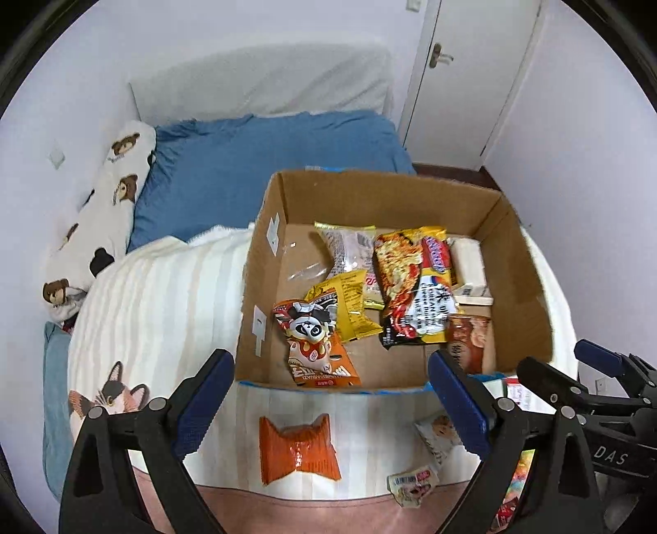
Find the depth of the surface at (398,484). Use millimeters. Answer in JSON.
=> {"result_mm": 222}
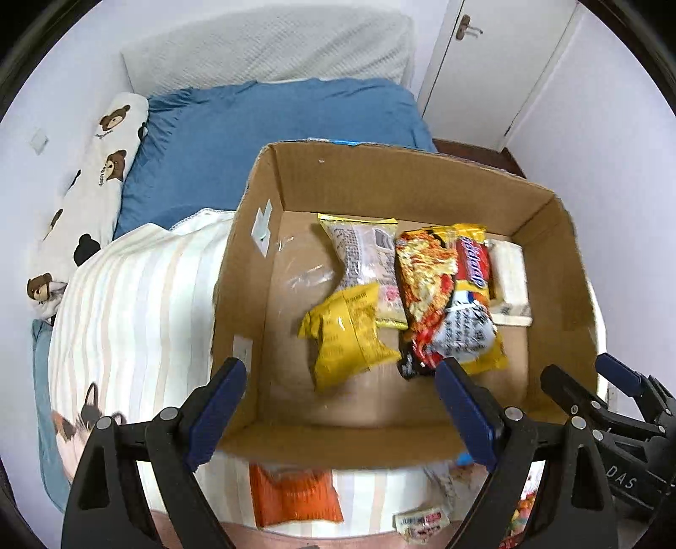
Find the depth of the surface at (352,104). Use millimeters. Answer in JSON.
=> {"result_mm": 889}
